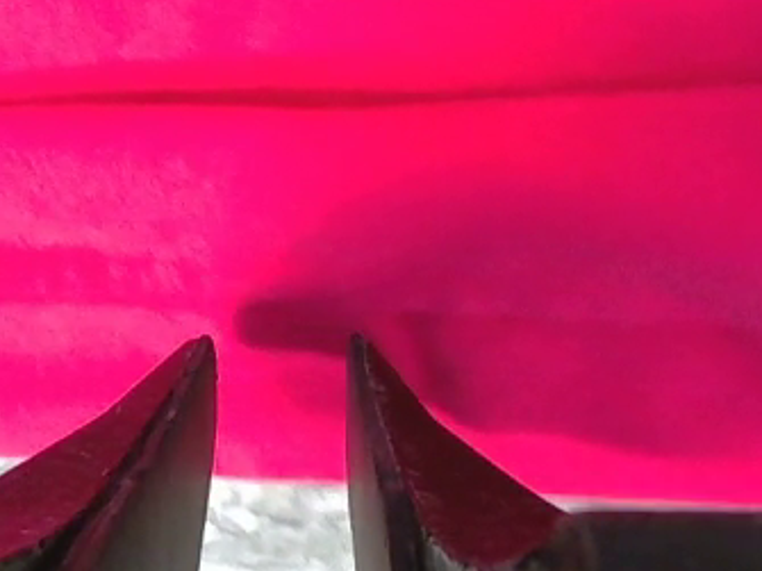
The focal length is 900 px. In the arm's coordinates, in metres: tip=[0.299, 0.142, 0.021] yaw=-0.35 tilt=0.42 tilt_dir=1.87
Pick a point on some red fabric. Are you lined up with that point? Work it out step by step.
Red fabric: at (567, 53)
Going straight down, the gripper lands at: (291, 335)
Error right in the image ~ 0.039 m
Error up in the image ~ 0.054 m
Image right, in the arm's axes = (cos(yaw), sin(yaw)) = (cos(-0.35), sin(-0.35)) = (0.939, -0.343)
Image up, in the arm's axes = (-sin(yaw), cos(yaw)) = (0.343, 0.939)
Move = error right * image right + error up * image up = 0.039 * (0.939, -0.343) + 0.054 * (0.343, 0.939) = (0.055, 0.037) m
New position = tip + move = (0.299, 0.142) + (0.055, 0.037) = (0.354, 0.179) m
Distance to move = sqrt(0.055**2 + 0.037**2) = 0.066 m
Lined up (within 0.02 m)? 0.066 >= 0.02, so no
